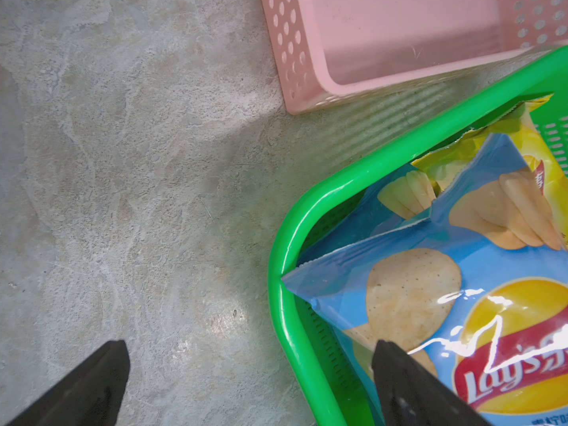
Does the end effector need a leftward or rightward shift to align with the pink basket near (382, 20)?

right

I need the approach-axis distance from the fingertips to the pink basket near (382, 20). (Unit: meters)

0.265

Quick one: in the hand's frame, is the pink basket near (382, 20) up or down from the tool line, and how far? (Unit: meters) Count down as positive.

-0.116

